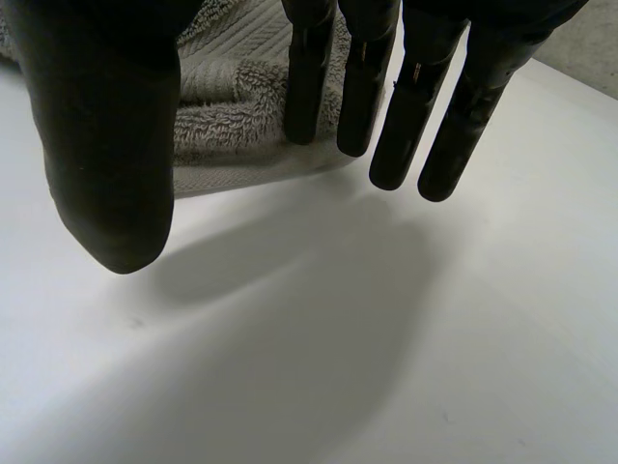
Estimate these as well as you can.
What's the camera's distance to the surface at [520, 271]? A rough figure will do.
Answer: The surface at [520, 271] sits about 261 mm away.
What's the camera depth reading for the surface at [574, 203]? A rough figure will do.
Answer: Approximately 320 mm.
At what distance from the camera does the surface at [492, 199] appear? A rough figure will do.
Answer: The depth is 299 mm.
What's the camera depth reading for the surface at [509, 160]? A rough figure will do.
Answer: Roughly 338 mm.
